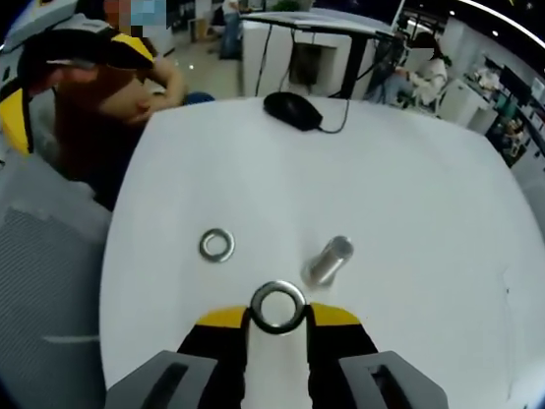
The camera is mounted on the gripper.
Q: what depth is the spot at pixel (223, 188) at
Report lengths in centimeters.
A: The camera is 24.2 centimeters from the spot at pixel (223, 188).
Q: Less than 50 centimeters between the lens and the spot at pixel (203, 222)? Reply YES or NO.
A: YES
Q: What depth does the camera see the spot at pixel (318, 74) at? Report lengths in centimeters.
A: Depth: 178.0 centimeters.
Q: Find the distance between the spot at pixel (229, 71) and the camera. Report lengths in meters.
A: Estimated at 2.432 meters.
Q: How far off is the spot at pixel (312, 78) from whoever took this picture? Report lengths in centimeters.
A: It's 186.9 centimeters away.
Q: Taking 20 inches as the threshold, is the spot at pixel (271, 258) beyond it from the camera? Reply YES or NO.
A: NO
